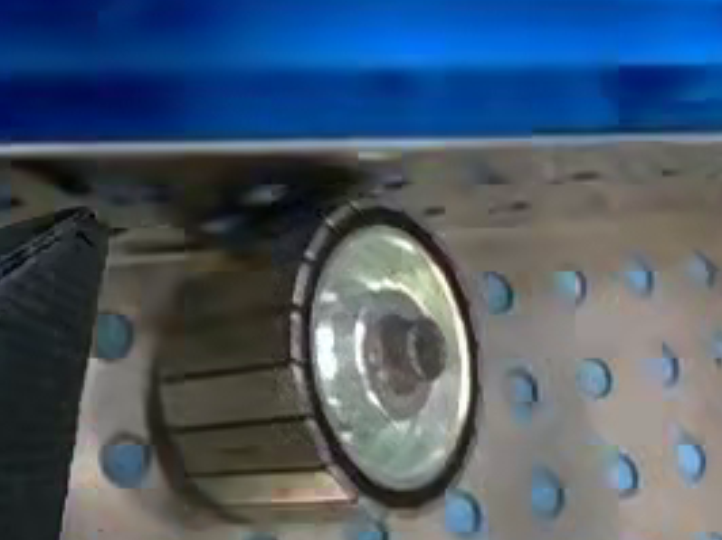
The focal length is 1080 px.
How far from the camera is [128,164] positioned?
10.2 centimetres

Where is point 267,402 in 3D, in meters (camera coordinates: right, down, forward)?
(-0.010, 0.014, 0.121)

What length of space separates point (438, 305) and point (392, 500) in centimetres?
2.4

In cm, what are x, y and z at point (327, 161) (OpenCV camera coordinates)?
(-0.4, -1.2, 11.4)

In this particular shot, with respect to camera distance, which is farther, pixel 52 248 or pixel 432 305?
pixel 432 305

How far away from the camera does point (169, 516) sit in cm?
13.1

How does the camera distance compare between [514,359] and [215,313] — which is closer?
[215,313]

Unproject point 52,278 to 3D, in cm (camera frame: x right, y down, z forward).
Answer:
(-2.5, 0.1, 8.9)

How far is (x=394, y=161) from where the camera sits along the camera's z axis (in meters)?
0.120

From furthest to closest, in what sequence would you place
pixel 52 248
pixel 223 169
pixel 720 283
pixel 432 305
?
pixel 720 283, pixel 432 305, pixel 223 169, pixel 52 248

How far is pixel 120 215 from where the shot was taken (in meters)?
0.119

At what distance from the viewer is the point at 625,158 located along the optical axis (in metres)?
0.142

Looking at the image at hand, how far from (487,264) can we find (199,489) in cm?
5.6

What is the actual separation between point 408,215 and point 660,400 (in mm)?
58

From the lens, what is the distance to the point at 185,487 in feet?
0.437

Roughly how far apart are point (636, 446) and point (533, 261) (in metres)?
0.032

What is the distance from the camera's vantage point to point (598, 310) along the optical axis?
17.3cm

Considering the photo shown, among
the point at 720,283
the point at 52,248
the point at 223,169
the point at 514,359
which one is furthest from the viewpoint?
the point at 720,283

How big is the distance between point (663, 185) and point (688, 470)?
0.152 ft

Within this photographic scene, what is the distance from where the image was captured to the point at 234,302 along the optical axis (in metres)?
0.128

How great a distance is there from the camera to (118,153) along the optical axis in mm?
99

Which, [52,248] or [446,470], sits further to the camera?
[446,470]
